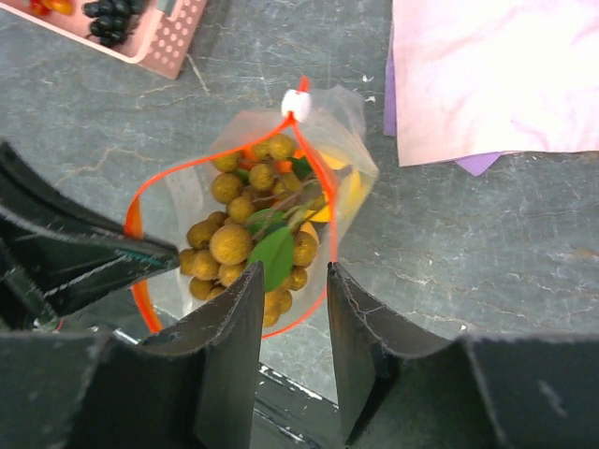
1. Which object has the greater depth, the spot at pixel x=566, y=428 or the spot at pixel x=399, y=169? Reply in plain English.
The spot at pixel x=399, y=169.
2. How far is the spot at pixel x=566, y=428 located from the spot at pixel x=273, y=108? Roughly is fine. Reply in plain English.
roughly 453 mm
3. Is the spot at pixel x=62, y=224 nearer to the camera than the spot at pixel x=195, y=398, or the other way round? Reply in plain English.
The nearer one is the spot at pixel x=195, y=398.
4. Which is closest to the camera between the spot at pixel x=279, y=390 and the spot at pixel x=543, y=110? Reply in plain English.
The closer one is the spot at pixel x=543, y=110.
5. The spot at pixel x=543, y=110 is how far from the spot at pixel x=62, y=224? Roughly is fine. Reply in plain English.
It comes to 426 mm.
